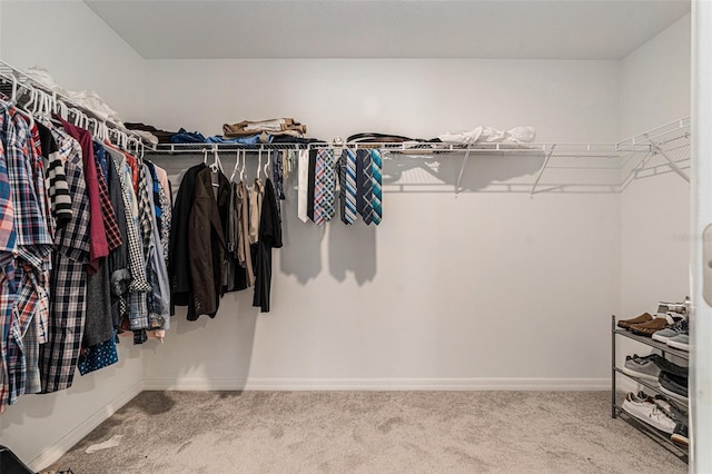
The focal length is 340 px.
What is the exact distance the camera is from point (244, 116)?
8.50ft

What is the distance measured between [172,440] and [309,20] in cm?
265

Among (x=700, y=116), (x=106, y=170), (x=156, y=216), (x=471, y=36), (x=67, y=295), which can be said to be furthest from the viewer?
(x=471, y=36)

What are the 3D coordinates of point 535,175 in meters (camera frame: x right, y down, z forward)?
(1.37, -0.47, 2.57)

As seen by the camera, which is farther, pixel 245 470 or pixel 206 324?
pixel 206 324

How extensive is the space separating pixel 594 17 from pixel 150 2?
274 centimetres

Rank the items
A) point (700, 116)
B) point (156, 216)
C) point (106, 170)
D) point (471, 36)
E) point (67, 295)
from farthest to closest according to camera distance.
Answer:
point (471, 36) > point (156, 216) > point (106, 170) > point (67, 295) > point (700, 116)

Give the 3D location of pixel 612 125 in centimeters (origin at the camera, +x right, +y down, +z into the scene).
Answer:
(196, -85, 258)

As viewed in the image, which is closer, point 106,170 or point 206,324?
point 106,170

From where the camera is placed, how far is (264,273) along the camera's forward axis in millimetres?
2266

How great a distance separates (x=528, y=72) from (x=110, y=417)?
12.4 feet

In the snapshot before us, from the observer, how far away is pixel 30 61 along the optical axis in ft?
5.56

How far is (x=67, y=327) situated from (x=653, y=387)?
2869 mm

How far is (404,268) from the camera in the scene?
2.57 meters

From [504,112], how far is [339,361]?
2.26 metres

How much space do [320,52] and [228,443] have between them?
2.63 m

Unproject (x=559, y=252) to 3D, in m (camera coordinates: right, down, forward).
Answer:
(1.55, 0.11, 2.57)

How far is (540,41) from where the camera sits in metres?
2.38

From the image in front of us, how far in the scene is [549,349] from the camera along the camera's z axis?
2.55m

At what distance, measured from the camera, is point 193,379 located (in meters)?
2.52

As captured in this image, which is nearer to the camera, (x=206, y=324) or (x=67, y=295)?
(x=67, y=295)

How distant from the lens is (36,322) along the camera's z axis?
120 centimetres

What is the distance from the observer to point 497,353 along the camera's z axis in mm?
2547
